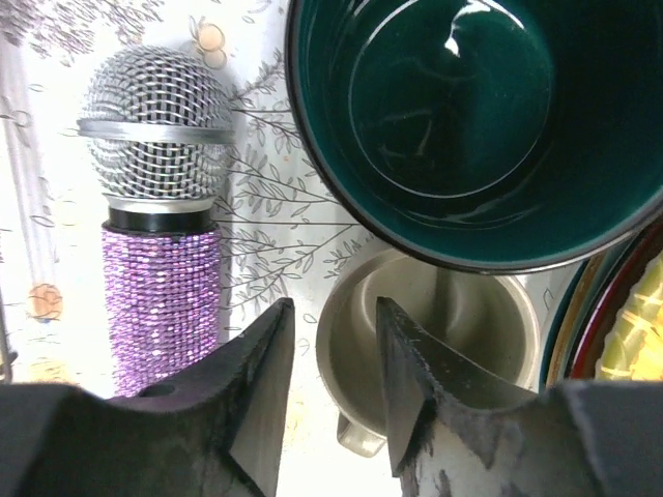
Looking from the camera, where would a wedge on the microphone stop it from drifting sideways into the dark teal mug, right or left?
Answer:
right
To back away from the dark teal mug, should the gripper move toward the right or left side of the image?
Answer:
left
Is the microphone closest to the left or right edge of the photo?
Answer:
left
